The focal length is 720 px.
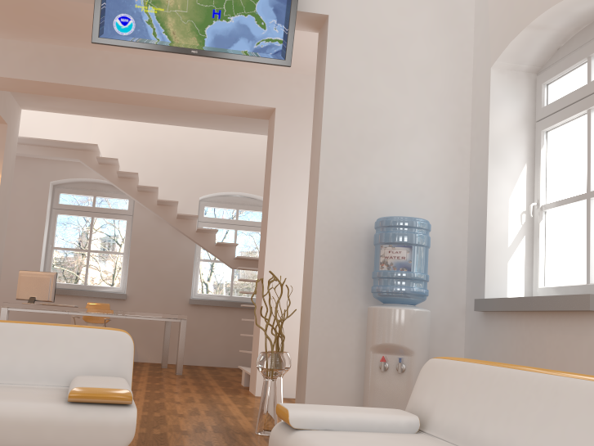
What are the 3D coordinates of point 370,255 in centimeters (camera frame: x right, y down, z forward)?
(52, 23, 513)

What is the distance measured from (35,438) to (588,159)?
3.46 metres

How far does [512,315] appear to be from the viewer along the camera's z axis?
4522mm

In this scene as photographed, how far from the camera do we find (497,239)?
5.00 metres

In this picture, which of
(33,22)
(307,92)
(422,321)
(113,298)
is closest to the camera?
(422,321)

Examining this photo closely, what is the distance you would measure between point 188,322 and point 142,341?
2.44 feet

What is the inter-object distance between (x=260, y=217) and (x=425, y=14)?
8.51 meters

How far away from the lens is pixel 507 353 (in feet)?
14.9

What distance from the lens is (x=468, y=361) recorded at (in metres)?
2.85

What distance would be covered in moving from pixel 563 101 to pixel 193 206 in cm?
739

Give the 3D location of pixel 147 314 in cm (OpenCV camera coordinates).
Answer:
(-188, 115, 904)

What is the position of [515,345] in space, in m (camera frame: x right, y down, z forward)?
(1.32, 0.74, 4.45)

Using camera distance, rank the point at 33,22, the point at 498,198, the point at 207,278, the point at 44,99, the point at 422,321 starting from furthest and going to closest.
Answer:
1. the point at 207,278
2. the point at 44,99
3. the point at 33,22
4. the point at 498,198
5. the point at 422,321

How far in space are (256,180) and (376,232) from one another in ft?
22.4

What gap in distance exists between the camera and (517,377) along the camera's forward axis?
7.97 feet

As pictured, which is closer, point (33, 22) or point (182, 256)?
point (33, 22)

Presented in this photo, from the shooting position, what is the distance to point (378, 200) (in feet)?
17.0

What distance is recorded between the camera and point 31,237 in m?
10.8

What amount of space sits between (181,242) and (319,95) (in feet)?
20.8

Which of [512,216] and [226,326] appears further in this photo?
[226,326]

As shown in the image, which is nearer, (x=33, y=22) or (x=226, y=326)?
(x=33, y=22)

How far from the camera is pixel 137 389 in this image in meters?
7.04

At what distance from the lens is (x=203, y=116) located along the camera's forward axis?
31.7ft
